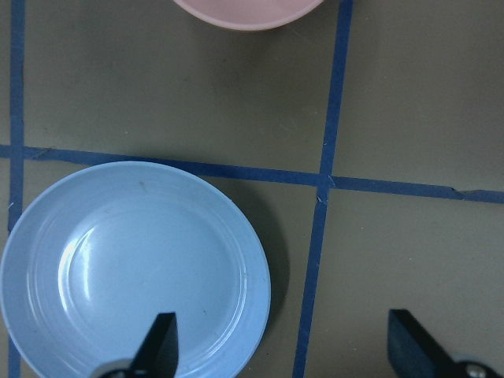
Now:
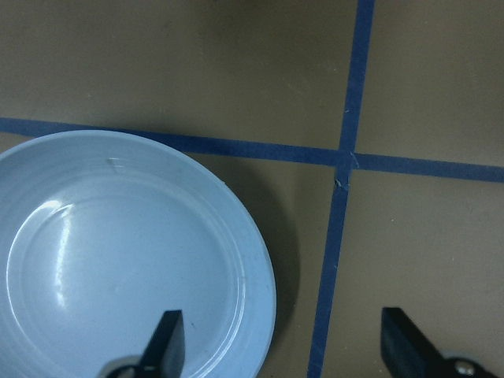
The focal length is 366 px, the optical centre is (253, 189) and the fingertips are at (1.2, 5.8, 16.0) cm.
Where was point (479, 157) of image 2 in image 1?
[428, 178]
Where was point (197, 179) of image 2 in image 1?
[209, 197]
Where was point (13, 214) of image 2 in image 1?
[65, 224]
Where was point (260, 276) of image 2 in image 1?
[258, 272]
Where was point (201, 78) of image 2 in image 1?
[213, 119]
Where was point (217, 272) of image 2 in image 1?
[224, 269]
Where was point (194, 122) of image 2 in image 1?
[207, 152]
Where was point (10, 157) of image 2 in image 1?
[68, 181]
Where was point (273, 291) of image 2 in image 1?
[268, 284]
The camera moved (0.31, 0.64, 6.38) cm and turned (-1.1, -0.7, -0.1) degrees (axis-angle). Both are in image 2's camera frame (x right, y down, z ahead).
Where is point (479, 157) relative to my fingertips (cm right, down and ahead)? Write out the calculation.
Match in image 1: (428, 178)
Lens distortion: small
Corrected for the turn = (428, 178) rotated by (1.1, 0.7, 0.1) degrees = (434, 171)
Parallax in x = 434 - 479 = -45 px
Pixels from centre = 434 - 253 = 181 px
Depth = (focal length * move right - pixels from centre * move ahead) / parallax = (366 * 0.31 - 181 * 6.38) / (-45) = (113.46 - 1154.78) / (-45) = -1041.32 / (-45) = 23.1 cm
Right of the camera = (x - centre x) * depth / focal length = (479 - 253) * 23.1 / 366 = 14.3 cm
Down from the camera = (y - centre y) * depth / focal length = (157 - 189) * 23.1 / 366 = -2.0 cm
From the fingertips = (right, down, depth) - fingertips = (14.3, -2.0, 23.1) - (1.2, 5.8, 16.0) = (13.1, -7.8, 7.1) cm
Would closing now pinch that exact spot? no
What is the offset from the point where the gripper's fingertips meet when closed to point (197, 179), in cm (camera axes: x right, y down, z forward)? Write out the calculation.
Match in image 1: (209, 197)
Lens distortion: small
Corrected for the turn = (209, 197) rotated by (1.1, 0.7, 0.1) degrees = (214, 190)
Parallax in x = 214 - 197 = 17 px
Pixels from centre = 214 - 253 = -39 px
Depth = (focal length * move right - pixels from centre * move ahead) / parallax = (366 * 0.31 - (-39) * 6.38) / 17 = (113.46 - (-248.82)) / 17 = 362.28 / 17 = 21.3 cm
Right of the camera = (x - centre x) * depth / focal length = (197 - 253) * 21.3 / 366 = -3.3 cm
Down from the camera = (y - centre y) * depth / focal length = (179 - 189) * 21.3 / 366 = -0.6 cm
From the fingertips = (right, down, depth) - fingertips = (-3.3, -0.6, 21.3) - (1.2, 5.8, 16.0) = (-4.5, -6.4, 5.3) cm
Would closing now pinch that exact spot? no
